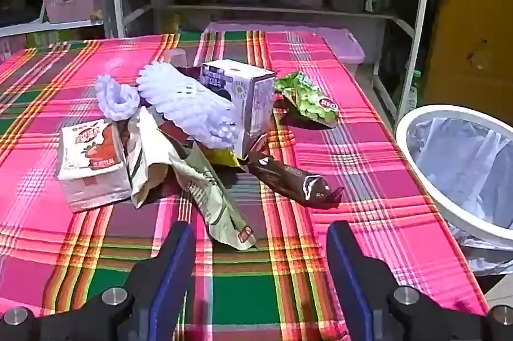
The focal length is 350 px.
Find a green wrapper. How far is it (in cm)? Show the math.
Pixel: (309, 96)
Edges: (284, 76), (335, 126)
Apparent span = sqrt((335 - 284)^2 + (126 - 76)^2) = 71 px
Real span ≈ 6.9 cm
Depth = focal length * real span / apparent span = 350 * 6.9 / 71 = 34.0 cm
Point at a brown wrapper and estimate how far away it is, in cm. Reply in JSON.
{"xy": [296, 181], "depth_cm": 24.8}
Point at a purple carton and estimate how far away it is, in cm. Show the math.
Pixel: (242, 94)
Edges: (229, 59), (265, 135)
Apparent span = sqrt((265 - 229)^2 + (135 - 59)^2) = 84 px
Real span ≈ 6.9 cm
Depth = focal length * real span / apparent span = 350 * 6.9 / 84 = 28.8 cm
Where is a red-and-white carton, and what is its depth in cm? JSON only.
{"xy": [93, 165], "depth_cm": 22.9}
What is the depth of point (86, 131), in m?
0.259
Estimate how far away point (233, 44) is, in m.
0.537
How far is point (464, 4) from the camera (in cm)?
105.6
